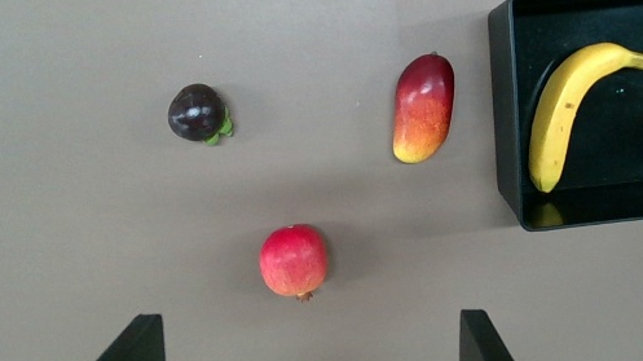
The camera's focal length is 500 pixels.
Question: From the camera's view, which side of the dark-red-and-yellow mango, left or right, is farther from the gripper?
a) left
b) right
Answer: b)

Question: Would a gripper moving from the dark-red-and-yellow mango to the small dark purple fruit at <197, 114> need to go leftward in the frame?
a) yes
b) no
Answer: a)

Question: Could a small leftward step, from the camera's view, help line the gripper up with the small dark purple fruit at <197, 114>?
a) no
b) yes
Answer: b)

